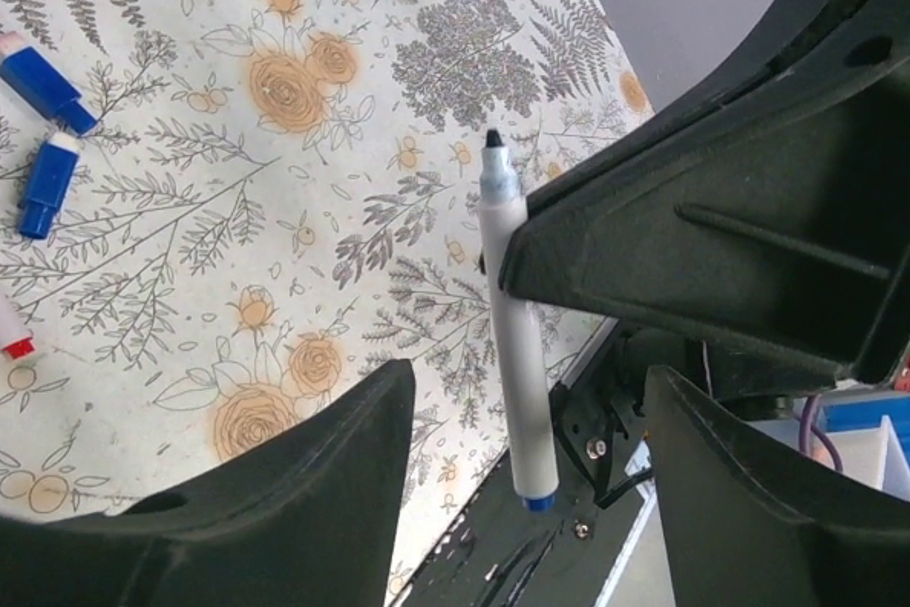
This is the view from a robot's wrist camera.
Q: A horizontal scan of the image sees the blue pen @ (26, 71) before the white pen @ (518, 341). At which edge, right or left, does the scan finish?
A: right
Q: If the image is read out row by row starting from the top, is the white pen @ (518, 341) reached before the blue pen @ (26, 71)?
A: no
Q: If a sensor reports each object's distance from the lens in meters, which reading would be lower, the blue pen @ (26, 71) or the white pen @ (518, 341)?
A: the white pen
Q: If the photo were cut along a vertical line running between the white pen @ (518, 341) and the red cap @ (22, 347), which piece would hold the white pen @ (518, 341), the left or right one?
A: right
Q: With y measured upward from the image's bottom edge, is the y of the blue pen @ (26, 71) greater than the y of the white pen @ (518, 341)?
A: yes
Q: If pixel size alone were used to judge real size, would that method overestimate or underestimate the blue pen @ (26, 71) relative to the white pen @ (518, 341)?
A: underestimate
